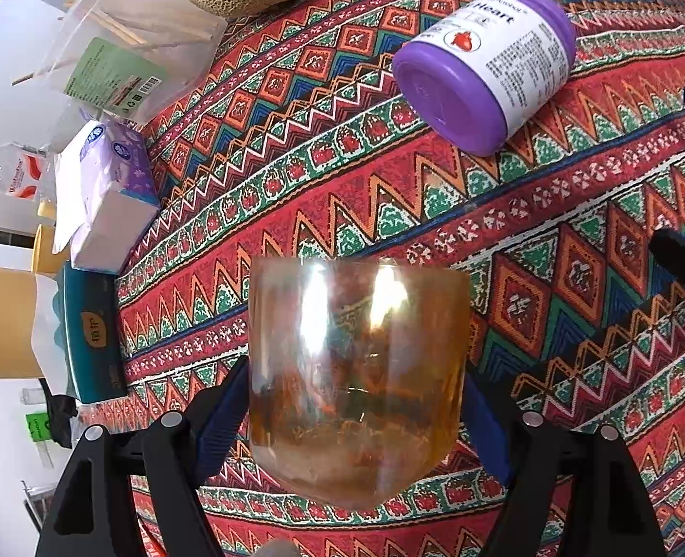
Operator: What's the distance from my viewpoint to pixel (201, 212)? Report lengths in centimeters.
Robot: 20.3
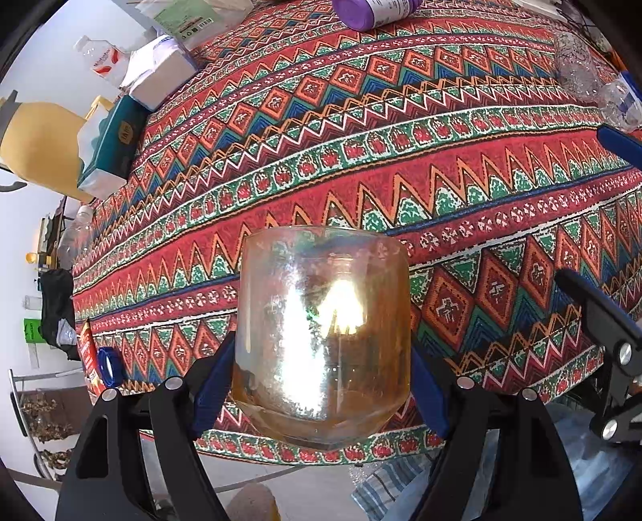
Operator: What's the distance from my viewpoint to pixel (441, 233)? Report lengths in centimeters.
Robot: 13.9
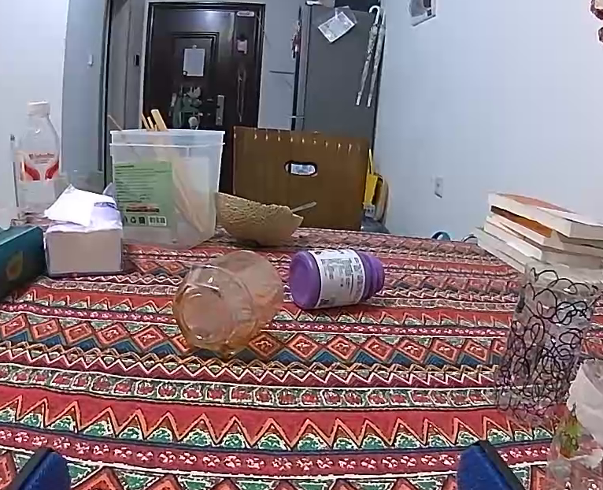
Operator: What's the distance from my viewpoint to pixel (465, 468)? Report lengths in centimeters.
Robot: 10.5
